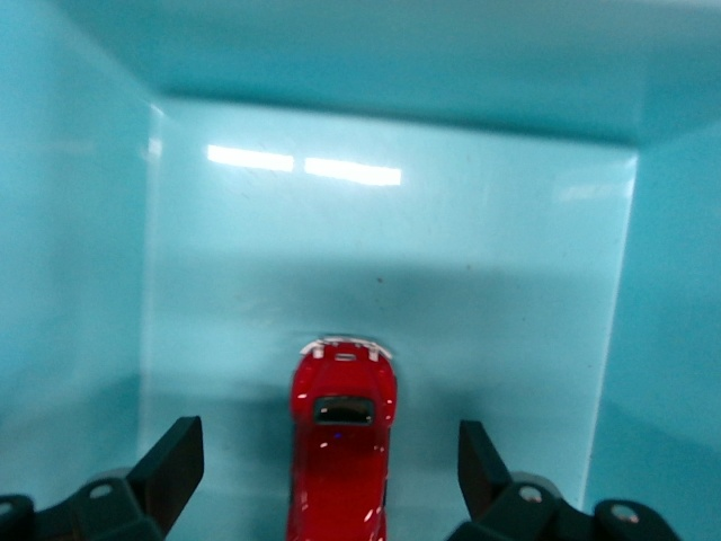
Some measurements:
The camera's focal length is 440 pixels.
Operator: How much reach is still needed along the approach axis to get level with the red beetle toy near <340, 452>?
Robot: 0.9 centimetres.
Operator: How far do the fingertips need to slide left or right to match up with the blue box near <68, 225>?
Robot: 8.9 centimetres to the left.
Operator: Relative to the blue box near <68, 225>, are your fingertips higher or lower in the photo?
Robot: Lower.
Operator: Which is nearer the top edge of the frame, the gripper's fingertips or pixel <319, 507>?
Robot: The gripper's fingertips.
